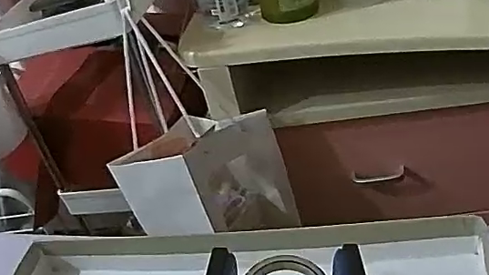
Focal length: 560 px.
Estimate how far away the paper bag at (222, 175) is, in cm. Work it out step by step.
Real size ≈ 20.2 cm
Edge pixels: (118, 188), (285, 168)
Apparent size = √((285 - 118)² + (188 - 168)²) = 168 px
Depth = focal length × real size / apparent size = 560 × 20.2 / 168 = 67.3 cm
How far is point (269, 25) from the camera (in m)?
0.646
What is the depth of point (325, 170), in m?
0.716
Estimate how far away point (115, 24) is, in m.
0.582
